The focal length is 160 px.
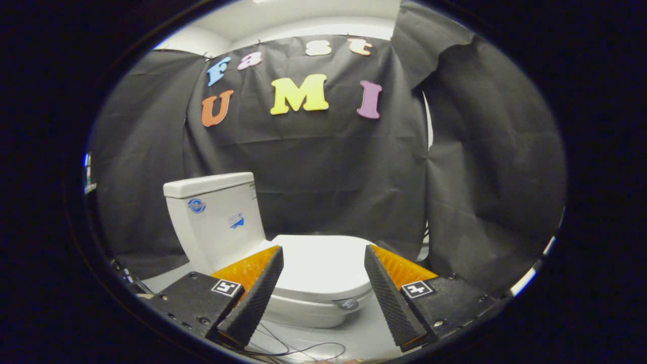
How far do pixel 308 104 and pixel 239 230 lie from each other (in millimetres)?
863

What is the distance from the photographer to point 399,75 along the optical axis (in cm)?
79.4

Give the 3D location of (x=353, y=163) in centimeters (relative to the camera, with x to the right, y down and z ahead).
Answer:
(14.6, -14.0, 94.2)

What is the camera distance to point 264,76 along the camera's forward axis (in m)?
0.84

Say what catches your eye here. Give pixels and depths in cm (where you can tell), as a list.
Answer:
- lid (320, 263): 42.9 cm
- floor (359, 331)
- bowl (309, 310)

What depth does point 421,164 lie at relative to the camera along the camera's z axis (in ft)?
2.69

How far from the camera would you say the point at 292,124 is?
0.90m

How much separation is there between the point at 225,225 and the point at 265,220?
1.831 feet

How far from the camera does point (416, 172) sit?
842 mm

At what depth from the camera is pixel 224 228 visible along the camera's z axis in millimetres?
449

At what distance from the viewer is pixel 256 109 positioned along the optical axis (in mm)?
883

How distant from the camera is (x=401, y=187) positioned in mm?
898

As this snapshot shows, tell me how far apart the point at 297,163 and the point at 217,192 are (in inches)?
21.95

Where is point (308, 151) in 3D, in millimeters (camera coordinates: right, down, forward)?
(-117, -213, 926)

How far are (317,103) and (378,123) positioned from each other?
1.302ft

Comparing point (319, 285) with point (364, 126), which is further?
point (364, 126)

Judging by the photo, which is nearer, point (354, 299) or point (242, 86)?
point (354, 299)

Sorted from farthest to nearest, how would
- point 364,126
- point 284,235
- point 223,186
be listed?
point 364,126 > point 284,235 > point 223,186
